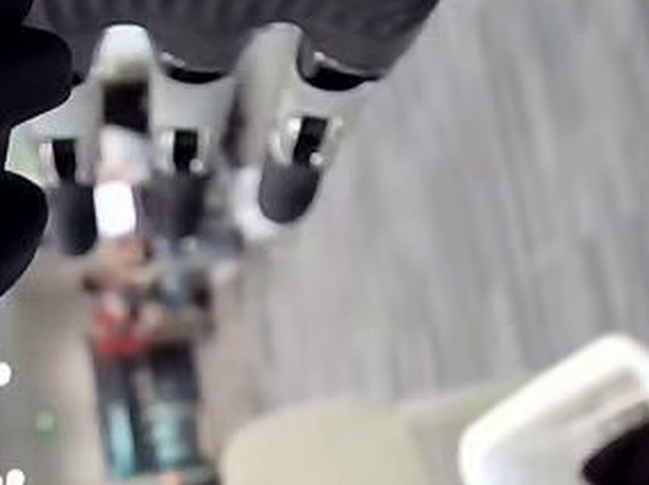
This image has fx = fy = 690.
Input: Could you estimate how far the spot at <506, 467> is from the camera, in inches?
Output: Approximately 23.6 inches.
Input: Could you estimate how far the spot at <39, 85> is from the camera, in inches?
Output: Approximately 2.1 inches.
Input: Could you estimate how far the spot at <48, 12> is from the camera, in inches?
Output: Approximately 2.9 inches.
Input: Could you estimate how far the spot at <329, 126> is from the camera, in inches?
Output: Approximately 5.6 inches.
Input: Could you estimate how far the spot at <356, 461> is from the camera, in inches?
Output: Approximately 27.7 inches.
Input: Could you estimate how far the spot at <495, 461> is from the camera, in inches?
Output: Approximately 23.8 inches.
